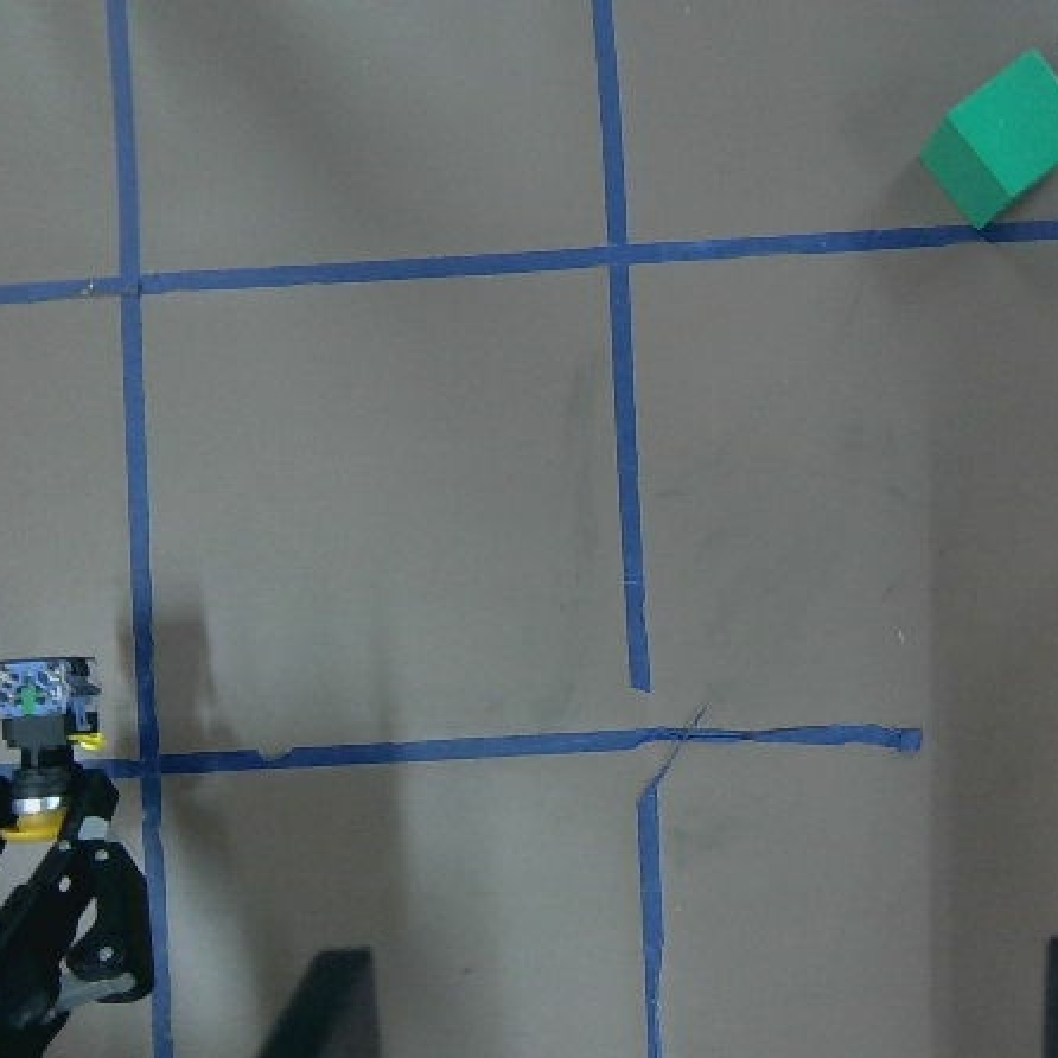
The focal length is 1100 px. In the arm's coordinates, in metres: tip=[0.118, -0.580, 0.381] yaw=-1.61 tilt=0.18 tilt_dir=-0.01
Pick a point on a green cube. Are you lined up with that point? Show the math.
Green cube: pixel (992, 148)
Where the gripper would land: (659, 747)
Gap right in the image: about 0.151 m
Gap up in the image: about 0.264 m
Image right, in the arm's axes = (cos(yaw), sin(yaw)) = (cos(-1.61), sin(-1.61)) = (-0.039, -0.999)
Image up, in the arm's axes = (-sin(yaw), cos(yaw)) = (0.999, -0.039)
Move = gap right * image right + gap up * image up = 0.151 * (-0.039, -0.999) + 0.264 * (0.999, -0.039) = (0.258, -0.161) m
Goal = tip + move = (0.118, -0.580) + (0.258, -0.161) = (0.376, -0.741) m
Distance to move = sqrt(0.258^2 + (-0.161)^2) = 0.304 m
Lined up (within 0.02 m)? 0.304 >= 0.02, so no
